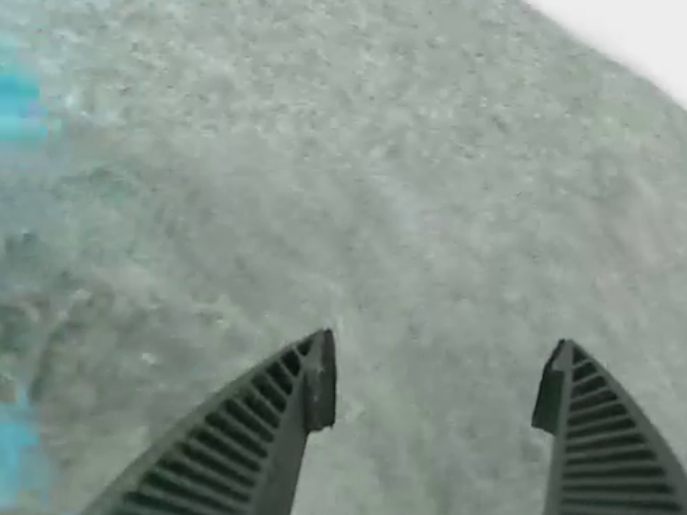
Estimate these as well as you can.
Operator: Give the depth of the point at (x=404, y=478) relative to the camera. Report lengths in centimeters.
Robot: 24.0
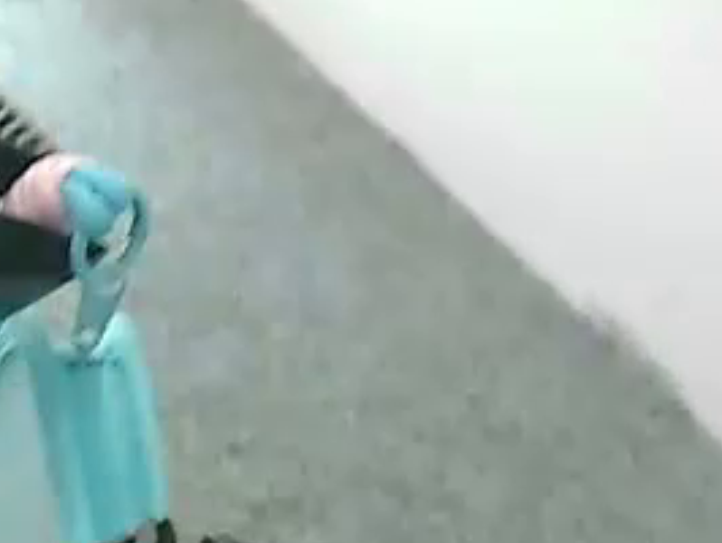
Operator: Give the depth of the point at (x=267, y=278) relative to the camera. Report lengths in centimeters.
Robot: 52.5
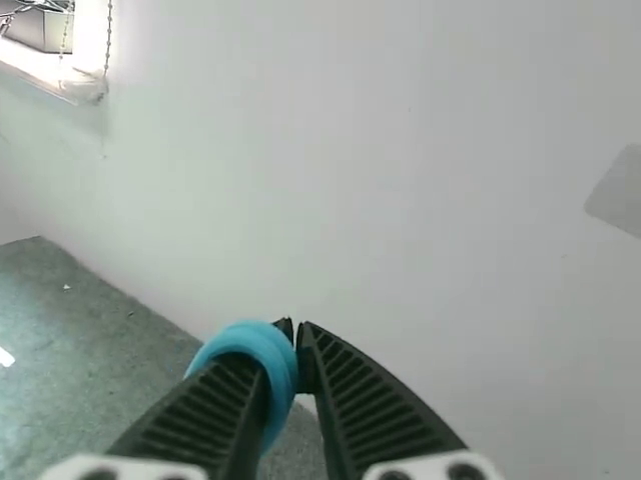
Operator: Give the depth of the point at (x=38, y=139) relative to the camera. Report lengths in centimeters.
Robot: 61.9
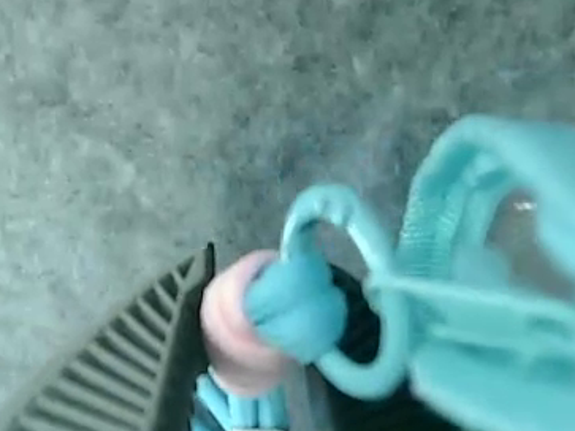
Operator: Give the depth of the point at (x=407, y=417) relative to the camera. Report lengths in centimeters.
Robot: 8.9
